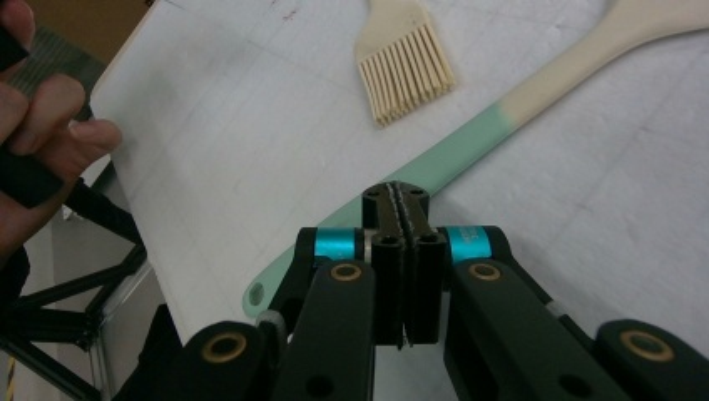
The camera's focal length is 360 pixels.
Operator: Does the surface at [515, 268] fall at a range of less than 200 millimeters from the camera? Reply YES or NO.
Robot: YES
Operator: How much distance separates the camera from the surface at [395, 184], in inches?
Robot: 3.8
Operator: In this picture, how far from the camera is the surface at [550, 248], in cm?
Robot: 8.8
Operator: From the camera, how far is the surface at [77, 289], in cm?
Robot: 123.7
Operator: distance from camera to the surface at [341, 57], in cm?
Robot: 16.1
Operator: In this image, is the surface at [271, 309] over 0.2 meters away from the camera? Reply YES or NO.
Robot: NO
